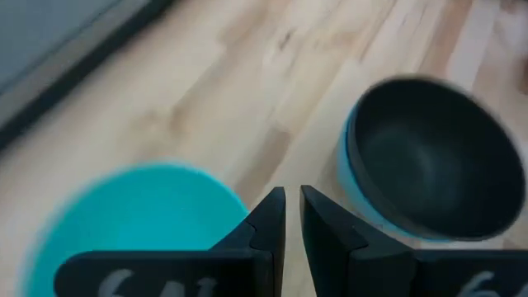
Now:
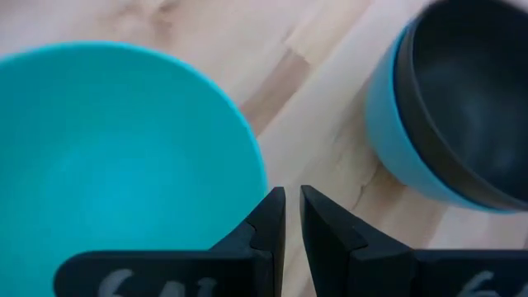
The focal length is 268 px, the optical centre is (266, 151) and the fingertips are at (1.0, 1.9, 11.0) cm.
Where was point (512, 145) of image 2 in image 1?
[455, 186]
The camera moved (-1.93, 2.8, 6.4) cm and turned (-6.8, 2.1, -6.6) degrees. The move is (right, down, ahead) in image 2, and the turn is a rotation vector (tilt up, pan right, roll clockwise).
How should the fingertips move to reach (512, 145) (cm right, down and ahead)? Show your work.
Same point in image 1: (455, 186)
Lens distortion: small
Without the rotation = (455, 186) rotated by (6.8, -2.1, 6.6) degrees = (435, 174)
Disparity in x = 435 - 512 = -77 px
Pixels from centre = 435 - 266 = 169 px
Depth = (focal length * move right - pixels from centre * move ahead) / disparity = (268 * (-1.93) - 169 * 6.4) / (-77) = (-517.24 - 1081.6) / (-77) = -1598.84 / (-77) = 20.8 cm
Right of the camera ≈ 19.3 cm
Down from the camera ≈ -0.5 cm
From the fingertips = (right, down, depth) - fingertips = (19.3, -0.5, 20.8) - (1.0, 1.9, 11.0) = (18.3, -2.4, 9.8) cm
Between the fingers? no
